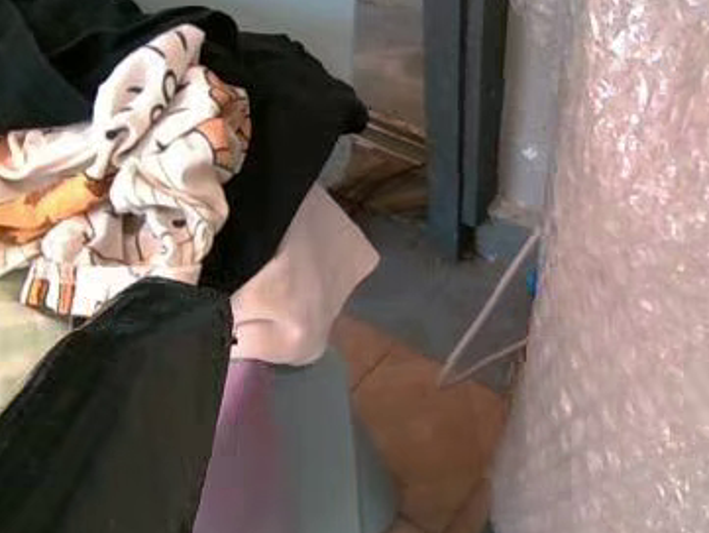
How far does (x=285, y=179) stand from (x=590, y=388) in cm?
15.2

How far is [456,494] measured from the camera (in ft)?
2.91

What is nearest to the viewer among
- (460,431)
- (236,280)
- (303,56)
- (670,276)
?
(670,276)

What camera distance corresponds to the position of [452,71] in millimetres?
881

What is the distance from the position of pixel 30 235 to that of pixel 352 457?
33.7 cm

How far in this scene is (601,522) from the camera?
238 millimetres

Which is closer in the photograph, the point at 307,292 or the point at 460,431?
the point at 307,292

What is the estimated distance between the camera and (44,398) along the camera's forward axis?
7.0cm

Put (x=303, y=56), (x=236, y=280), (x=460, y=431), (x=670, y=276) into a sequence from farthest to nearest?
(x=460, y=431), (x=303, y=56), (x=236, y=280), (x=670, y=276)

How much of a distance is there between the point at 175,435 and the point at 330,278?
0.27m

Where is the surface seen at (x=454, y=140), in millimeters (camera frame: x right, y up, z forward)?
(118, 147, 933)

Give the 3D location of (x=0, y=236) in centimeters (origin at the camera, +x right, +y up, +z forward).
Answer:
(-13.9, 1.2, 33.0)

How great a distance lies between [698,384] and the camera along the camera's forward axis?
0.18m

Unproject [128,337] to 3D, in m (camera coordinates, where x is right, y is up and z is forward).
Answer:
(-0.021, -0.007, 0.078)

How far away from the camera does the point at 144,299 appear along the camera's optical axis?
9.0 centimetres

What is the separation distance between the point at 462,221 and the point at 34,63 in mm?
721

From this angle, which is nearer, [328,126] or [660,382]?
[660,382]

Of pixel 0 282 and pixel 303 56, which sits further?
pixel 303 56

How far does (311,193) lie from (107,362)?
28.1cm

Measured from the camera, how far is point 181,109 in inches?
12.30

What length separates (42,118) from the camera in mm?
337

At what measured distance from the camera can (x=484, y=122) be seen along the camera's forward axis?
920 millimetres

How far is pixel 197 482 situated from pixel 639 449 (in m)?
0.15
